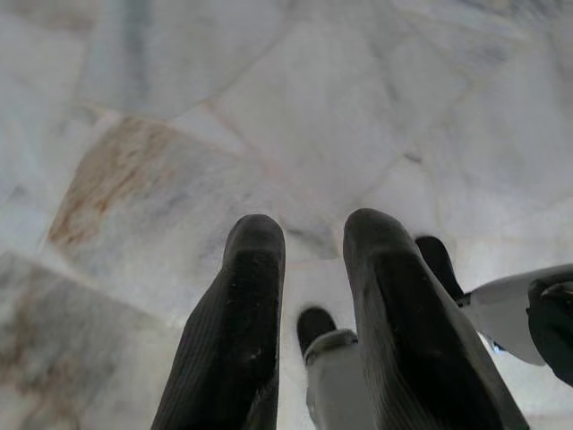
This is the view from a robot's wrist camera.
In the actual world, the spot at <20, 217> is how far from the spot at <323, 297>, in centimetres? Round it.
From the spot at <20, 217> to the spot at <323, 297> it is 56cm.
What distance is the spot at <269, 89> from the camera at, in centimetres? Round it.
The spot at <269, 89> appears at a camera distance of 66cm.
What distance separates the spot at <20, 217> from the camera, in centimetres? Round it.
The camera depth at the spot at <20, 217> is 64cm.
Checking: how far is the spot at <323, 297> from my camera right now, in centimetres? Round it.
The distance from the camera to the spot at <323, 297> comes out to 64cm.
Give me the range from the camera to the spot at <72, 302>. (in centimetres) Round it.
The spot at <72, 302> is at a depth of 64cm.
